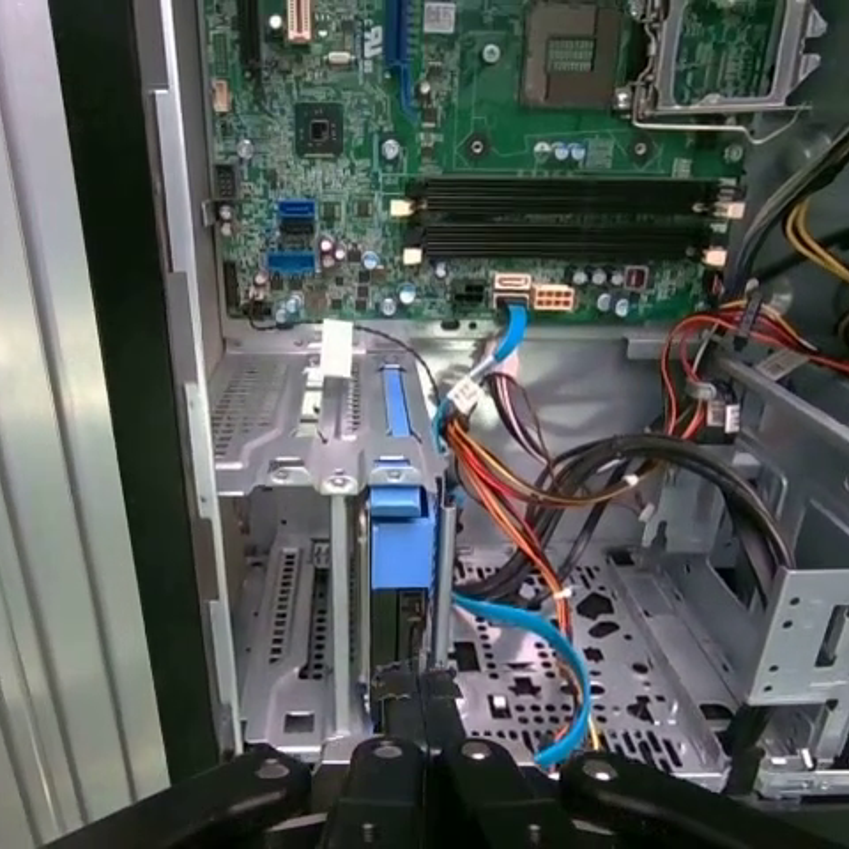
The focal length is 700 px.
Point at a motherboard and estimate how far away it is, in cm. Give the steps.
Location: (439, 160)
Opposite edges: (214, 162), (743, 162)
Apparent size = 743 - 214 = 529 px
True size ≈ 24.3 cm
Depth = focal length * true size / apparent size = 700 * 24.3 / 529 = 32.2 cm
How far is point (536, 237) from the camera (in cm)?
32.8
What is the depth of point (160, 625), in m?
0.227
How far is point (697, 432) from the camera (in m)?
0.341
